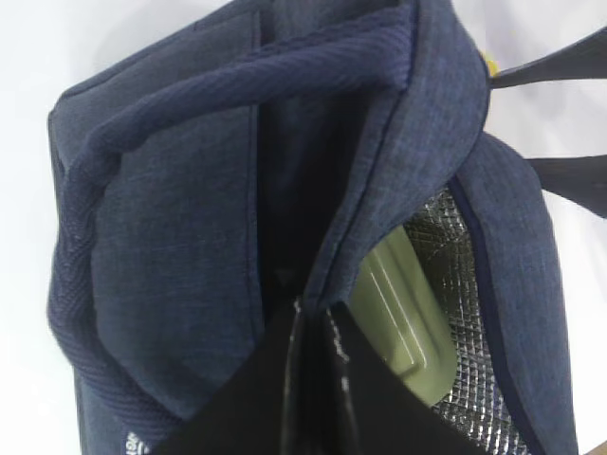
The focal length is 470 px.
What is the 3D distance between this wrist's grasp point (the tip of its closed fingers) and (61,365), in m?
0.137

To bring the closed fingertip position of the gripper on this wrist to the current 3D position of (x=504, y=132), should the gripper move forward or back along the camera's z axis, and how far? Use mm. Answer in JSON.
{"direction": "forward", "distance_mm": 160}

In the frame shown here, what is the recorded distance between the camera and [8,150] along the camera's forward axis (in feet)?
0.616

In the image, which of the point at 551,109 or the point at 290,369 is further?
the point at 551,109

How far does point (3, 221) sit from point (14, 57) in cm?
6.5

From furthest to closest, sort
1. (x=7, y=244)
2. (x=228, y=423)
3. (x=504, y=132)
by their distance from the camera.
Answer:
(x=504, y=132) > (x=7, y=244) > (x=228, y=423)

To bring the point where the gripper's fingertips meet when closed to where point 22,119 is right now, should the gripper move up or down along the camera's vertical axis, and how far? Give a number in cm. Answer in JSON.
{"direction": "up", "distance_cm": 6.9}

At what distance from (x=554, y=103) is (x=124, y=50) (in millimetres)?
249

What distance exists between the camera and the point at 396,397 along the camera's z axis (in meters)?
0.081

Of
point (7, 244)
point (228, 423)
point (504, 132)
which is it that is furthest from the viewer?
point (504, 132)

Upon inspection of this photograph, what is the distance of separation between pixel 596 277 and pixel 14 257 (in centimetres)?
33.5

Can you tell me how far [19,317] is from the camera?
19.3 centimetres

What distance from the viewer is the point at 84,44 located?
21.0 cm

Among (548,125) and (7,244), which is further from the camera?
(548,125)

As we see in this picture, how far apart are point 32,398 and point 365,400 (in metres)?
0.178

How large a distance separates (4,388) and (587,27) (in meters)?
0.389

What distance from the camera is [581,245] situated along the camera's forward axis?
0.308 metres

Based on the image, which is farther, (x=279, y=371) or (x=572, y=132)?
(x=572, y=132)

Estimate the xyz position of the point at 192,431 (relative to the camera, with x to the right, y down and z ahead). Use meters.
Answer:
(-0.017, 0.033, 0.071)

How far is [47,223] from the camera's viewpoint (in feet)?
0.635

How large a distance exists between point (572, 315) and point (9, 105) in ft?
1.093

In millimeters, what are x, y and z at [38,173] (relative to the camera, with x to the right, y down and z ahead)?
(-108, -16, 192)

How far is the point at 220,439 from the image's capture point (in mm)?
68

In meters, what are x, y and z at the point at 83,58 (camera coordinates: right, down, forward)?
(-0.097, -0.068, 0.209)

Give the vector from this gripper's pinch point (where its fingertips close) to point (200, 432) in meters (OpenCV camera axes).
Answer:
(-0.018, 0.001, -0.050)

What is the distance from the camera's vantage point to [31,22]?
187mm

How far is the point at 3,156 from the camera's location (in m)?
0.187
